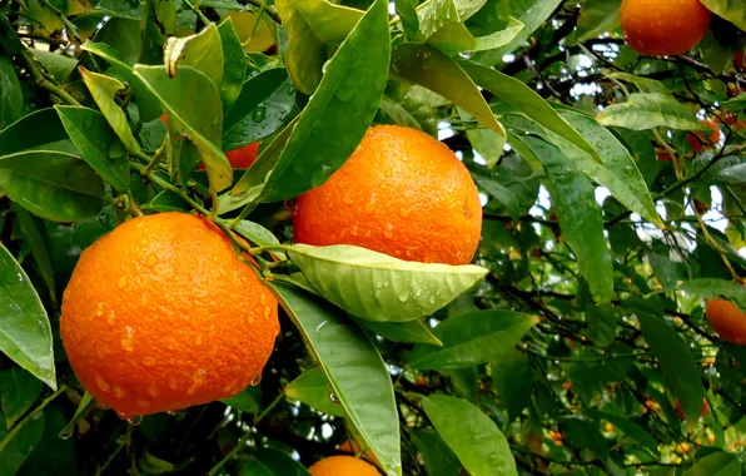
<question>Would the dark green leaf at pixel (473, 338) be farther from the viewpoint than point (403, 45)? Format: JSON</question>
<answer>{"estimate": true}</answer>
<question>Tell me the distance from the viewpoint to the glossy leaf at pixel (381, 282). Answer in millimeters. Format: JSON</question>
<answer>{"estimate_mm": 381}</answer>
<question>How far does the orange at pixel (165, 316) lie from the point of view of this shot? Answer in millimeters. Format: JSON</question>
<answer>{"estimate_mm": 394}</answer>
<question>distance from camera to point (496, 323)? Answer in millimeters. Format: JSON</question>
<answer>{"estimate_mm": 633}</answer>
